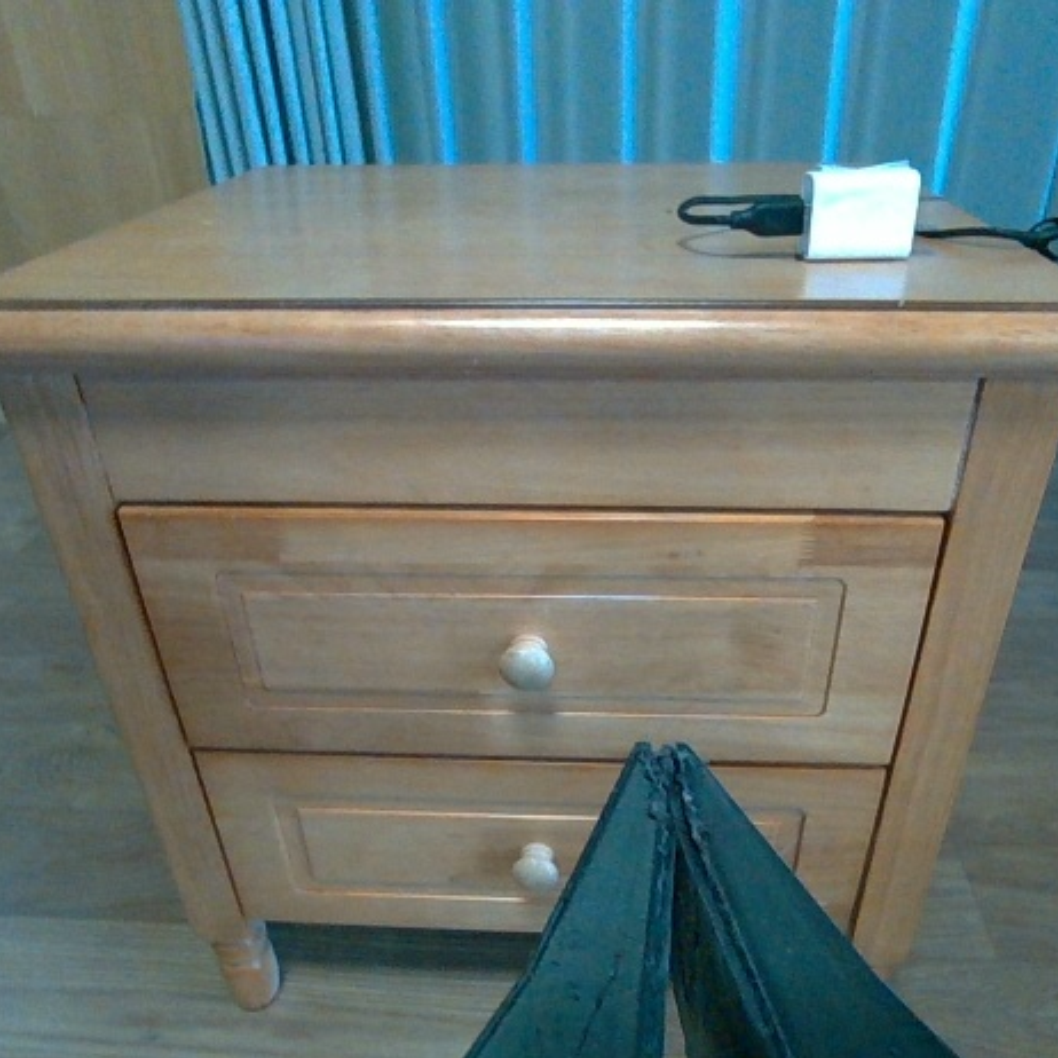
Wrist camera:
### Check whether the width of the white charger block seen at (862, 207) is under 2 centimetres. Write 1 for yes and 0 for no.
0

